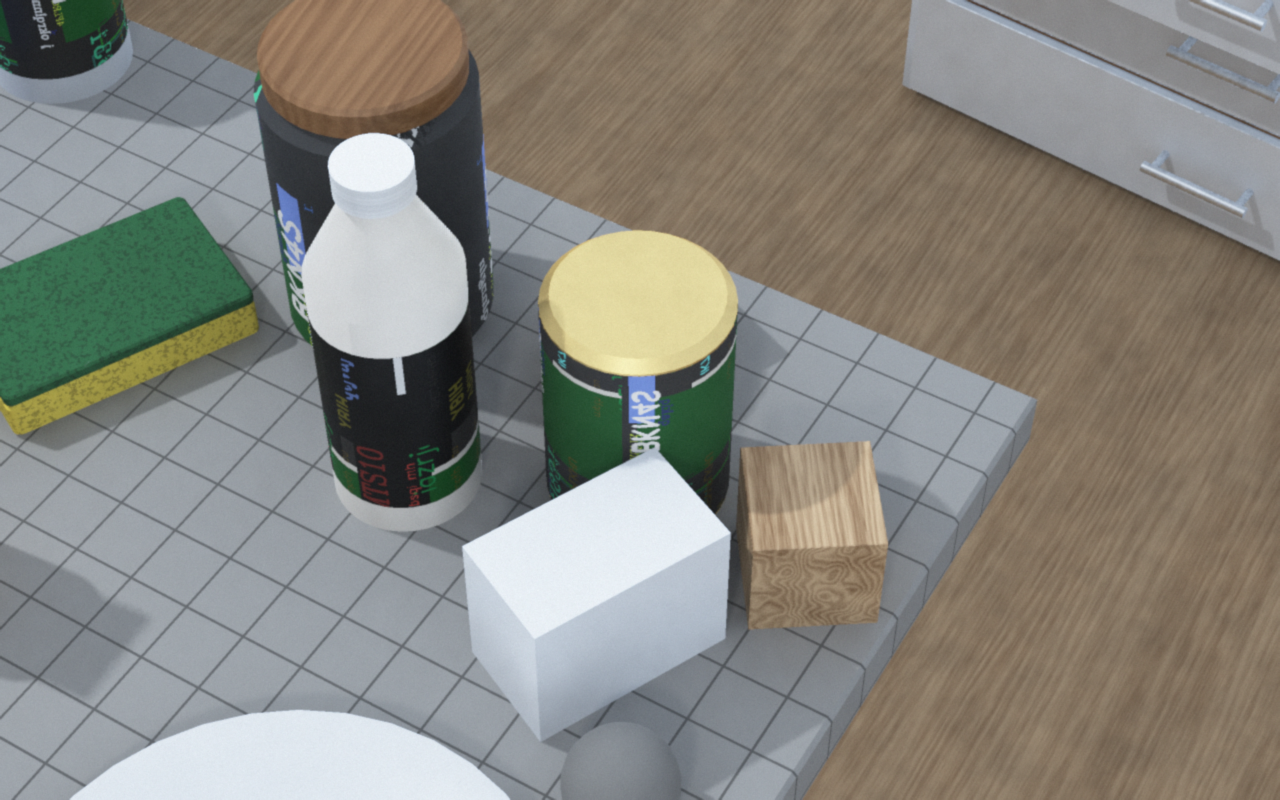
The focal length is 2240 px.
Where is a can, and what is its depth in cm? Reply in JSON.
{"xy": [638, 360], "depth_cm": 80.3}
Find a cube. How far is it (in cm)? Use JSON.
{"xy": [810, 535], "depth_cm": 82.6}
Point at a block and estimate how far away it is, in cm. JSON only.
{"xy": [597, 592], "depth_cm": 78.9}
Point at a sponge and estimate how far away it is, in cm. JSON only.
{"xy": [114, 312], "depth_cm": 93.5}
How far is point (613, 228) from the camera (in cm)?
100.4
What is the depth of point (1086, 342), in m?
2.15
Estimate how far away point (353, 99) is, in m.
0.84
